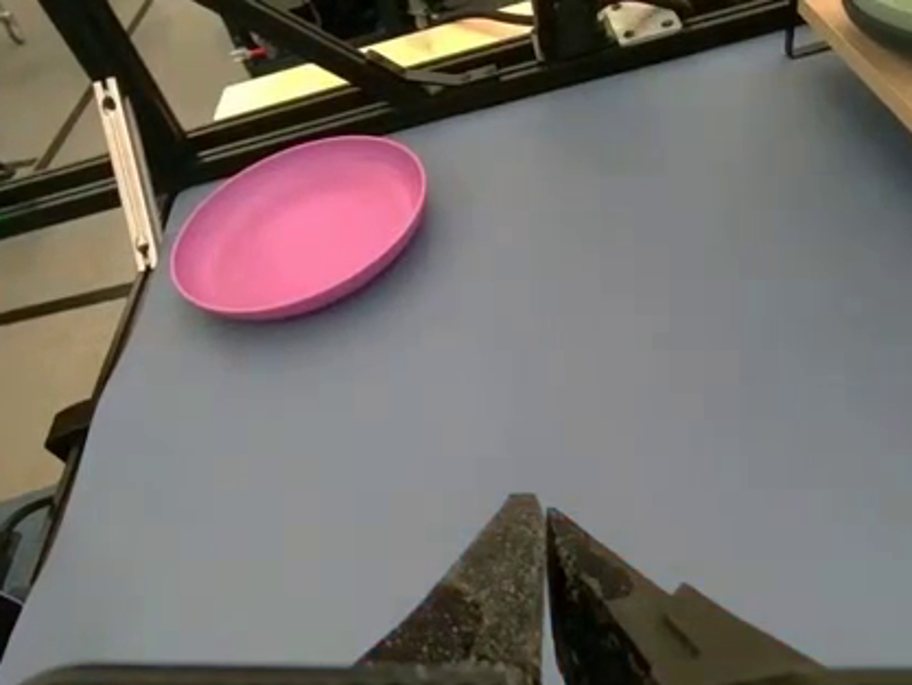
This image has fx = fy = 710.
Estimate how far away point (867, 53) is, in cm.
40.8
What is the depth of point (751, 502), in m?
0.313
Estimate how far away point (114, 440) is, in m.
0.438
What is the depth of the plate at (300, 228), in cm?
50.0
